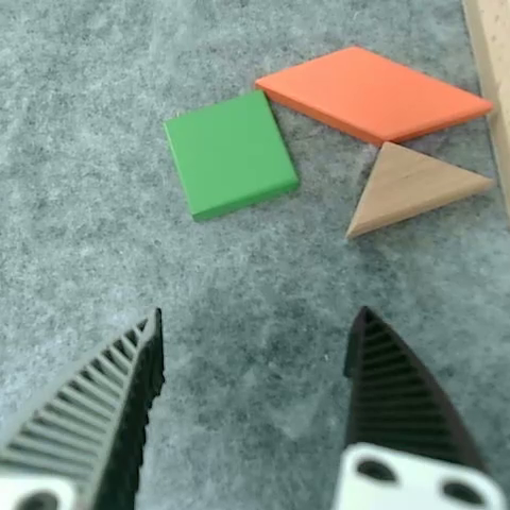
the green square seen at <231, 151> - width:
0.032 metres
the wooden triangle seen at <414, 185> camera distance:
0.137 metres
